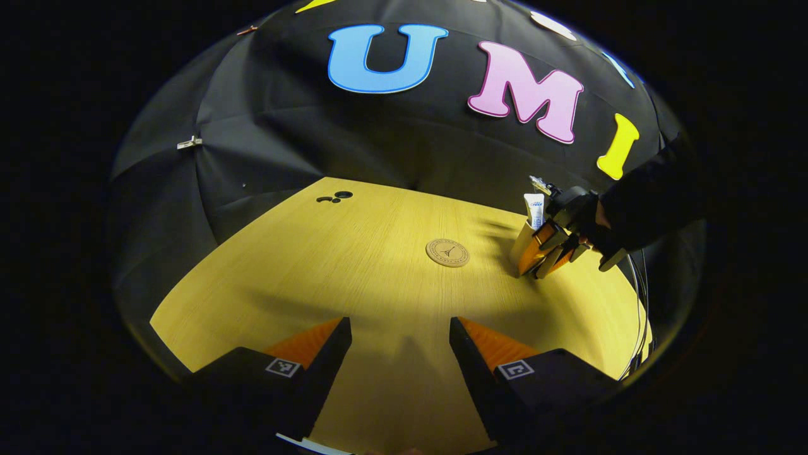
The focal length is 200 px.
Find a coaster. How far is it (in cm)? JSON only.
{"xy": [447, 251], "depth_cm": 38.5}
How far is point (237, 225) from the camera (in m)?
0.549
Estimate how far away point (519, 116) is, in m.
0.404
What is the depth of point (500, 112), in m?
0.407
